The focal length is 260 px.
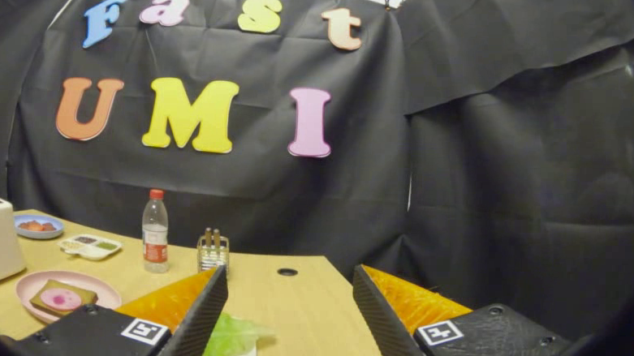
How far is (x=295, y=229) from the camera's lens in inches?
39.45

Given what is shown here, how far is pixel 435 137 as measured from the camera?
36.54 inches

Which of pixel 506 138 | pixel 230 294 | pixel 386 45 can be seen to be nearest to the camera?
pixel 230 294

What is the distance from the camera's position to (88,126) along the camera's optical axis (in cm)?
72.3

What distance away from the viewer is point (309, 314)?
16.67 inches

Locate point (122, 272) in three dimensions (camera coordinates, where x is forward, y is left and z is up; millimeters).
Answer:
(432, 431, -266)

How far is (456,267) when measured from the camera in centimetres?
75.5

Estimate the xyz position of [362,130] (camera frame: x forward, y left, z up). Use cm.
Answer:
(105.4, -18.9, 21.9)

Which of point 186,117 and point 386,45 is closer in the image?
point 186,117

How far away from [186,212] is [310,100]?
691 mm

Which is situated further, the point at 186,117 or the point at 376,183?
the point at 376,183

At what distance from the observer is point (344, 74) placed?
3.380 feet

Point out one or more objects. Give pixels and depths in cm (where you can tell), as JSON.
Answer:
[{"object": "bottle", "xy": [154, 231], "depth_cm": 49.4}, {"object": "pink plate", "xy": [32, 286]}]

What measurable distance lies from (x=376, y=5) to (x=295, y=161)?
107.2 cm

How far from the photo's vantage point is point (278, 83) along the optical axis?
3.215ft

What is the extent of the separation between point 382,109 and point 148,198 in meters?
1.027

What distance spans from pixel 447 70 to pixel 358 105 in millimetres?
416

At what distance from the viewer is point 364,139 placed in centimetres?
105.3
